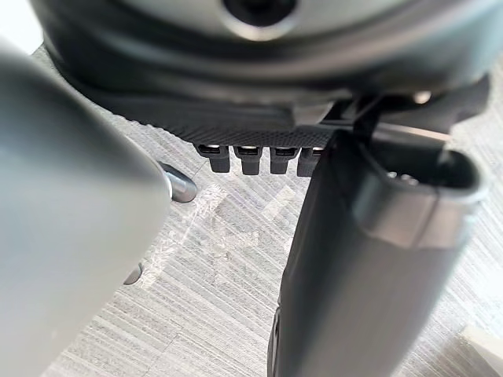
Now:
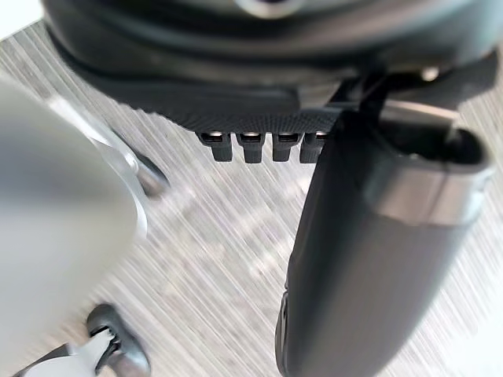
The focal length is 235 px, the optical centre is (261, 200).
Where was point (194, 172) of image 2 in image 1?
hidden
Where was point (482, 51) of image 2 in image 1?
moved
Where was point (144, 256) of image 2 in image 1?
[191, 256]
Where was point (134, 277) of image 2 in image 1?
[187, 275]
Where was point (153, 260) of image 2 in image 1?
[200, 257]
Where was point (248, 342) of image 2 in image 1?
hidden
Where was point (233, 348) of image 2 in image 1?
hidden
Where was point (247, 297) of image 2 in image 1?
hidden
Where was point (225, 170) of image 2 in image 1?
hidden
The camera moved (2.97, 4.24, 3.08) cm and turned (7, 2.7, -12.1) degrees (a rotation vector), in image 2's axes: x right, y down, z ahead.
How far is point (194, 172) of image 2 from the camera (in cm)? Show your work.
Match in image 1: hidden, so can't triangulate
Estimated depth ~ 56.7 cm
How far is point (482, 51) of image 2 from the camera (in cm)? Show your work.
Match in image 1: it moved, so can't triangulate
Estimated depth ~ 3.9 cm
